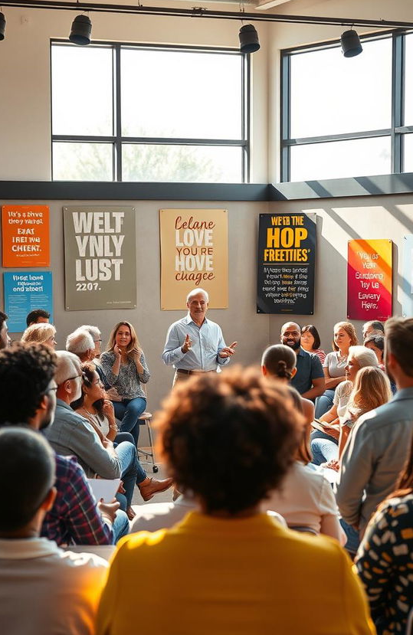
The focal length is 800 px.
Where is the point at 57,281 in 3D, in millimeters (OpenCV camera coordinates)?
(-1535, -371, 8224)

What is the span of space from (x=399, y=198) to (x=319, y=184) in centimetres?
96

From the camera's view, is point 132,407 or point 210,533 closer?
point 210,533

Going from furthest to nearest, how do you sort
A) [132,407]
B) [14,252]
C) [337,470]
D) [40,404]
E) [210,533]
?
[14,252] > [132,407] > [337,470] > [40,404] > [210,533]

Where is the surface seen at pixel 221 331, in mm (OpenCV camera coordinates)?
(166, 150, 8616)

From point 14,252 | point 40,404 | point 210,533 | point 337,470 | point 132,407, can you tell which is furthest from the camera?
point 14,252

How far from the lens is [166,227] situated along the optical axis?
28.2 feet

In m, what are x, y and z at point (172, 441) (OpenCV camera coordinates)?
(-0.06, 0.22, 1.43)

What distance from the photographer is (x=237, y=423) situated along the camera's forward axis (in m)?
1.37

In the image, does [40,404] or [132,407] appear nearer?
[40,404]

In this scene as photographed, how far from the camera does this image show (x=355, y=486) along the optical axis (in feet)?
9.00

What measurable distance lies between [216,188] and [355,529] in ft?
20.0

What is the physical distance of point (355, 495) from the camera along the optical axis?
9.04ft

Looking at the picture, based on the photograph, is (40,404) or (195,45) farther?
(195,45)

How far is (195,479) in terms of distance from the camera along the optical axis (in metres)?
1.40

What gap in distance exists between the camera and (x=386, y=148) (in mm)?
7932

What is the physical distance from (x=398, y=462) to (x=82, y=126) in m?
6.46

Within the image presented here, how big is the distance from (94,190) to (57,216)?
473 millimetres

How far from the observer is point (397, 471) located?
270cm

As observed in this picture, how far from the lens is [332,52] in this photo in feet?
27.3

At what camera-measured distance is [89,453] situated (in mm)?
3473

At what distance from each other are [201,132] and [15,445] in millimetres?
7496

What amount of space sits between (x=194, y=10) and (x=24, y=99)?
2447mm
